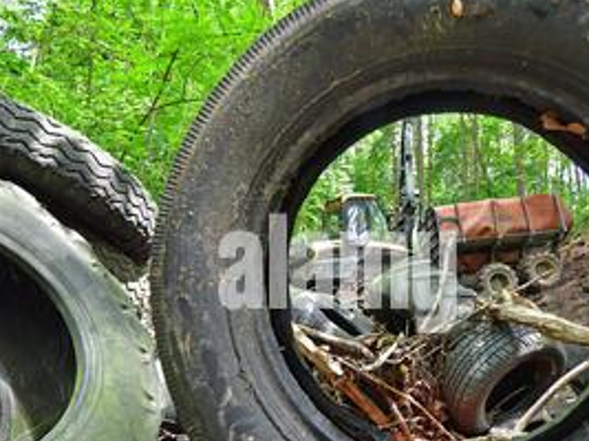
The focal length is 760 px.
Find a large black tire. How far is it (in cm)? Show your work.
Location: (497, 373)
Endpoints: (448, 406), (548, 342)
Apparent size = sqrt((548 - 448)**2 + (406 - 342)**2) = 119 px
True size ~ 52.0 cm
Distance = focal length * true size / apparent size = 760 * 52.0 / 119 = 332.1 cm
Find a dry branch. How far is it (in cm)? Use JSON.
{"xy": [545, 323], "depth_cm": 288.1}
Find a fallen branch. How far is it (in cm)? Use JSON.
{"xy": [530, 411], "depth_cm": 257.5}
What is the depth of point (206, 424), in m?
1.46
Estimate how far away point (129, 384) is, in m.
2.32
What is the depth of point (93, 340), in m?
2.37
